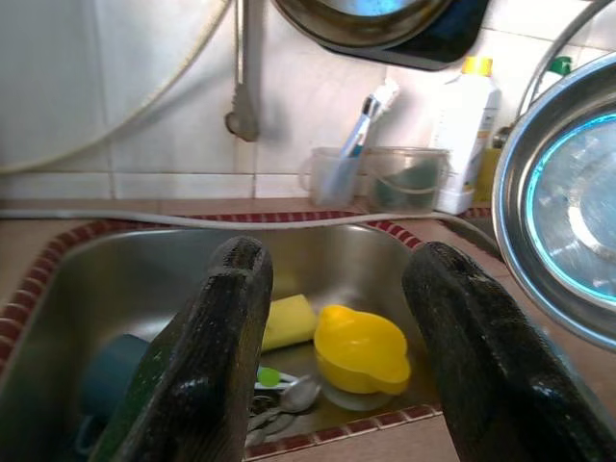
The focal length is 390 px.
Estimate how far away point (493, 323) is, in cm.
6.5
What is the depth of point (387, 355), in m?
0.42
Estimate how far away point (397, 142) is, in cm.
61.4
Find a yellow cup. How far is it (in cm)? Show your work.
Location: (361, 351)
Edges: (314, 341), (409, 365)
Apparent size = sqrt((409 - 314)^2 + (365 - 341)^2) = 98 px
Actual size ≈ 10.5 cm
Depth = focal length * actual size / apparent size = 390 * 10.5 / 98 = 41.8 cm
